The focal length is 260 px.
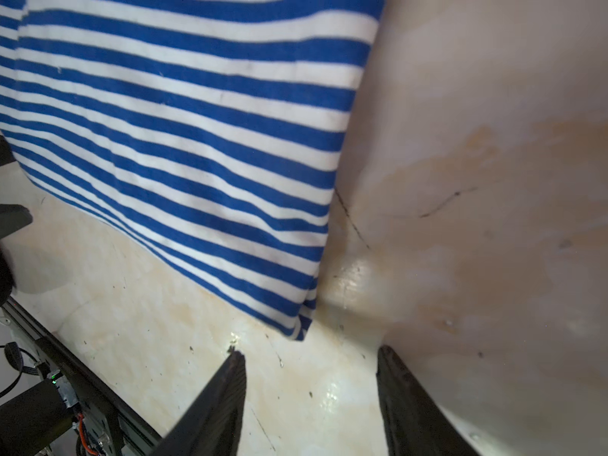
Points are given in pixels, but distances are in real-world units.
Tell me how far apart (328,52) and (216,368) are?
0.549 feet

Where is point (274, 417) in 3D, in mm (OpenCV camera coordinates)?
(-16, 96, 143)

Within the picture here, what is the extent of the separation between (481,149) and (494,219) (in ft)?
0.059

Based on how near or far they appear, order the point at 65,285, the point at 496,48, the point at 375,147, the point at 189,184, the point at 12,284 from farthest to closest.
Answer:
the point at 12,284, the point at 65,285, the point at 189,184, the point at 375,147, the point at 496,48

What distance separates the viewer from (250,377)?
5.71 inches

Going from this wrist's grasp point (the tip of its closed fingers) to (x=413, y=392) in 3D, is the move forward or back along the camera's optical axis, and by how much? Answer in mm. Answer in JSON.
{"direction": "back", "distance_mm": 25}

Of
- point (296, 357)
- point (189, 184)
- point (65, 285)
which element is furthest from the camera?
point (65, 285)

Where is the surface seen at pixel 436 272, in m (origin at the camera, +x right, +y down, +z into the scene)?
(0.041, 0.013, 0.080)

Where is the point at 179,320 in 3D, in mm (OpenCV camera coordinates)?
(-80, 56, 169)

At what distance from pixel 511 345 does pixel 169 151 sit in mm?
131

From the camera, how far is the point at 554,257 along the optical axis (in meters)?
0.064

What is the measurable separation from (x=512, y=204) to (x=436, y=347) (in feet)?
0.160

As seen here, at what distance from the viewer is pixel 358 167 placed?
8.3 centimetres

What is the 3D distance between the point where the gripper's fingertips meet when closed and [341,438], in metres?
0.053

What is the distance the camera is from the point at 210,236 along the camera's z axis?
0.105m

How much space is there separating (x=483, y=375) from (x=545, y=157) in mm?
63

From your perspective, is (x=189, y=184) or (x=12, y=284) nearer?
(x=189, y=184)

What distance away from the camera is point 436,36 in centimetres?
6.3

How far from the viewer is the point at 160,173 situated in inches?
4.20

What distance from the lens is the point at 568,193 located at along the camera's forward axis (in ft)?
0.193

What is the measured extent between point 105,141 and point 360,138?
11.6cm

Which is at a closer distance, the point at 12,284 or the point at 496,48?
the point at 496,48

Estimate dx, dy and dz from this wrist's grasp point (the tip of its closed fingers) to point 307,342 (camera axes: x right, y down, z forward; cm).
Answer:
(0.0, 0.1, 2.0)

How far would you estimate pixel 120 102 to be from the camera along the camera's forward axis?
0.344 ft

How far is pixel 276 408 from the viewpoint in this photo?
14.1cm

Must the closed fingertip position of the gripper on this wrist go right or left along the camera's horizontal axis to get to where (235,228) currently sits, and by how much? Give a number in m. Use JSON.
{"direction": "left", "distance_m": 0.028}

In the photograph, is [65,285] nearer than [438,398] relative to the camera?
No
